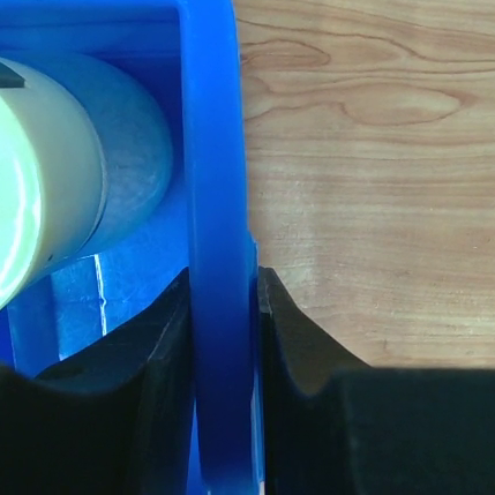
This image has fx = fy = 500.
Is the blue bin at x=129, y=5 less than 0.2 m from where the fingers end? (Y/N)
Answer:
Y.
